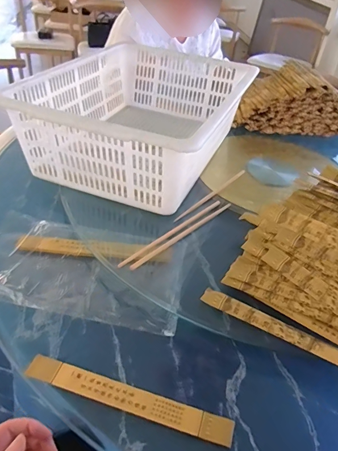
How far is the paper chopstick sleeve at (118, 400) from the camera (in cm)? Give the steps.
Opposite edges: (29, 365), (233, 435)
Actual size ≈ 26.3 cm
Size in the image = sqrt((233 - 29)^2 + (435 - 365)^2) = 216 px
Focal length ≈ 360 px
Distance = focal length * actual size / size in the image = 360 * 26.3 / 216 = 43.8 cm
